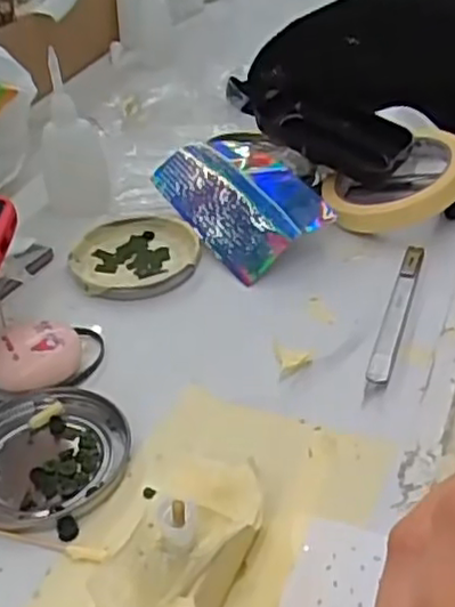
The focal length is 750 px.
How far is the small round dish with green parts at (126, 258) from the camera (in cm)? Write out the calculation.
Opposite edges: (68, 267), (200, 247)
Real span ≈ 8.6 cm
Span in pixels = √((200 − 68)² + (267 − 247)²) = 134 px
Depth = focal length × real span ÷ span in pixels = 750 × 8.6 ÷ 134 = 48.1 cm
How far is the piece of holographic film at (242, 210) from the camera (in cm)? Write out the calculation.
Opposite edges: (175, 150), (274, 262)
Real span ≈ 10.0 cm
Span in pixels = √((274 − 175)² + (262 − 150)²) = 149 px
Depth = focal length × real span ÷ span in pixels = 750 × 10.0 ÷ 149 = 50.3 cm
